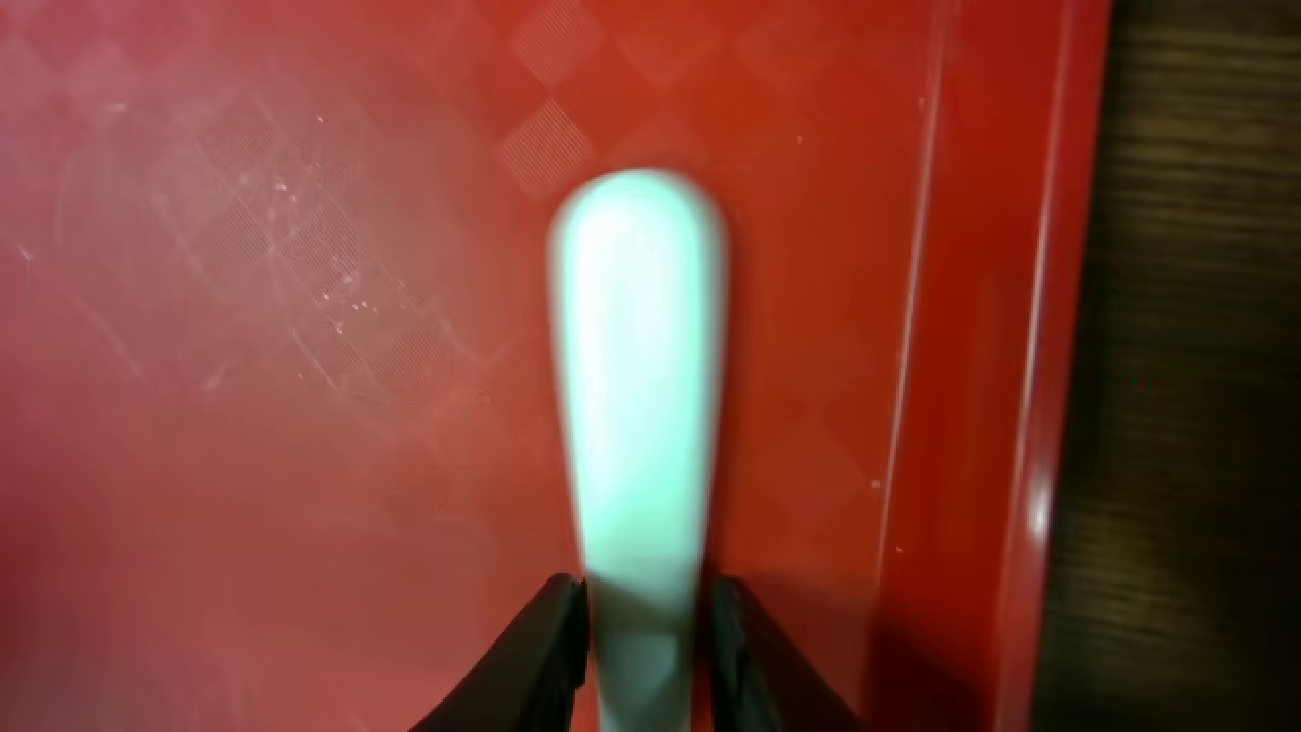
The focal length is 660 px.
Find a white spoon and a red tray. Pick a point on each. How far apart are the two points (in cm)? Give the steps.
White spoon: at (639, 281), depth: about 9.5 cm
Red tray: at (291, 163), depth: about 10.8 cm
Offset in the image plane: about 6.1 cm
Depth offset = 10.8 - 9.5 = 1.3 cm
Straight-line distance = sqrt(offset in the image plane^2 + depth offset^2) = sqrt(6.1^2 + 1.3^2) = 6.2 cm
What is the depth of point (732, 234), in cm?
9.8
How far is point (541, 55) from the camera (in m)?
0.102
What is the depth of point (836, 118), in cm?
9.6
